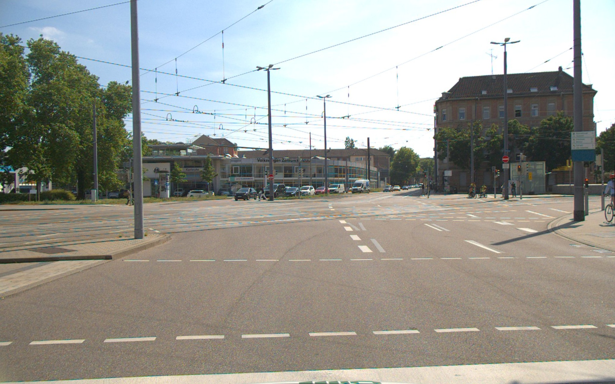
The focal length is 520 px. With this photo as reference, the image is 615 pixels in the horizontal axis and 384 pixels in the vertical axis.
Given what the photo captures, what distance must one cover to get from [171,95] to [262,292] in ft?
56.6

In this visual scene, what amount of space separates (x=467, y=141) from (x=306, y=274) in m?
74.5

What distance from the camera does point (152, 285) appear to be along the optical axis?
8130mm

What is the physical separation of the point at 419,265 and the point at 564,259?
11.7ft

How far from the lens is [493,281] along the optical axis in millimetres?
8713

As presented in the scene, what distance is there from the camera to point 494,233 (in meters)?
17.8

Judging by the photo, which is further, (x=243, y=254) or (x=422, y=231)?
(x=422, y=231)

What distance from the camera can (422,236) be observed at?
1679 centimetres

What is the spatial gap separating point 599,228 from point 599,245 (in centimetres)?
441

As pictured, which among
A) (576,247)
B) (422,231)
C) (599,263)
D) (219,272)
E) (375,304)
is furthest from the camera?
(422,231)

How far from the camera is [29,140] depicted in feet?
205

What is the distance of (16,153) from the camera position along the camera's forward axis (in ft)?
201

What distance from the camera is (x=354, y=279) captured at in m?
8.87

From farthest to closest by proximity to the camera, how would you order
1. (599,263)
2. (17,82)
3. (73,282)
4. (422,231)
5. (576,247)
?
(17,82)
(422,231)
(576,247)
(599,263)
(73,282)

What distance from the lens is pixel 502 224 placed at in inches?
832

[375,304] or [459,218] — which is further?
[459,218]

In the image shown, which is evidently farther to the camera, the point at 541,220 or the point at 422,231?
the point at 541,220

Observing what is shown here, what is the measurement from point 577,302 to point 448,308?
1.96m

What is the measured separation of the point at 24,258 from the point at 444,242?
1069 cm

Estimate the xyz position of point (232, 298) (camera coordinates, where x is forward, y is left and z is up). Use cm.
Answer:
(724, 113, -147)

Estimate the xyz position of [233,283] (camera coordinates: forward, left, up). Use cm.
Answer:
(845, 129, -147)

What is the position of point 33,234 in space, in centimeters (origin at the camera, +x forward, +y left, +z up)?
(1795, 968, -151)

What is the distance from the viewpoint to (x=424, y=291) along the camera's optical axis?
784 centimetres
